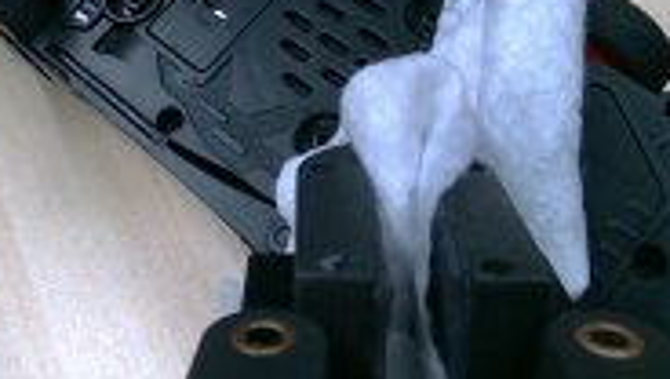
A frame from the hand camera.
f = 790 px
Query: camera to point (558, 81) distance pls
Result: Estimated at 0.095 metres.
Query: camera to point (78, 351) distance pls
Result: Estimated at 0.141 metres.
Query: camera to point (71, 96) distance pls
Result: Estimated at 0.173 metres.
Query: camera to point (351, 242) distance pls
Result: Estimated at 0.076 metres.
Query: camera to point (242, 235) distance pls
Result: Estimated at 0.130 metres.
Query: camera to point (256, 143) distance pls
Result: Estimated at 0.139 metres.
